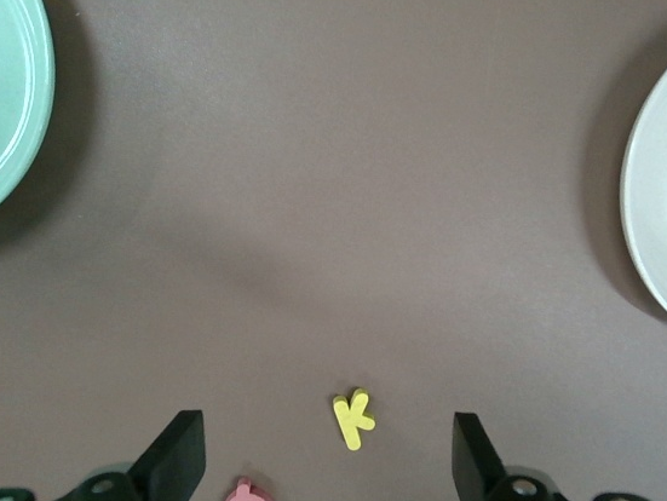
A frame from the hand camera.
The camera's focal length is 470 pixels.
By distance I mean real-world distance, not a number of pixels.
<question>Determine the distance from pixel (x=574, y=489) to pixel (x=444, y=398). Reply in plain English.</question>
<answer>My estimate is 0.110 m.</answer>
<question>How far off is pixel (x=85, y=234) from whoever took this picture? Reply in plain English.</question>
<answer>The camera is 0.274 m from pixel (x=85, y=234).</answer>
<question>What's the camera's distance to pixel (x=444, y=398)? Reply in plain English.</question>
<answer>0.287 m or so.</answer>
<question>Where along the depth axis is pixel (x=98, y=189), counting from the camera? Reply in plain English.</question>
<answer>Depth: 0.272 m.</answer>
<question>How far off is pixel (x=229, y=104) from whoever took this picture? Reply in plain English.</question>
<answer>Its depth is about 0.268 m.</answer>
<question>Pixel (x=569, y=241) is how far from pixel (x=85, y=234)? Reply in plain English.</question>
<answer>roughly 0.285 m</answer>
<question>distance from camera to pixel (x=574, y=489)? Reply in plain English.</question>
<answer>It's 0.294 m away.</answer>
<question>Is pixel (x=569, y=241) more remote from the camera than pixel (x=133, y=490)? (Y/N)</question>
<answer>Y.</answer>
